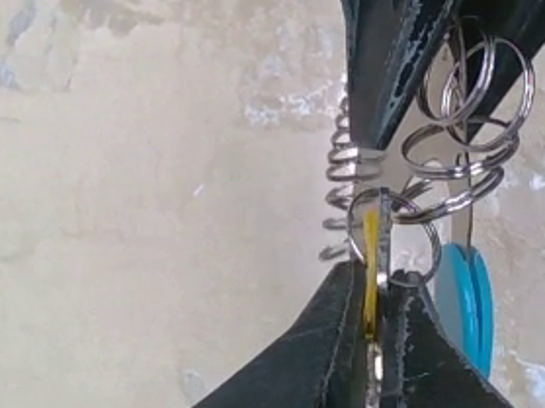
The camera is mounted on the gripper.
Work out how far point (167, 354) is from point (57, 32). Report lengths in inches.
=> 9.0 in
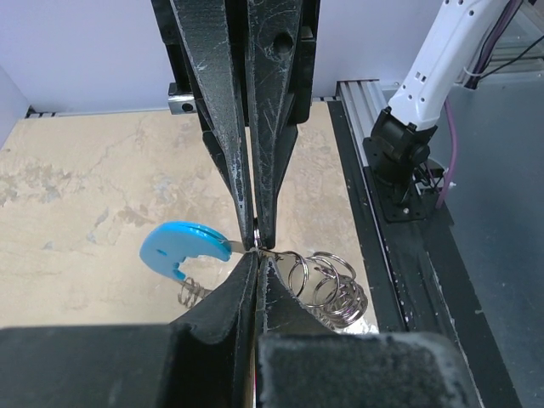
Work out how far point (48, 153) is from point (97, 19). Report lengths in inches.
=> 11.2 in
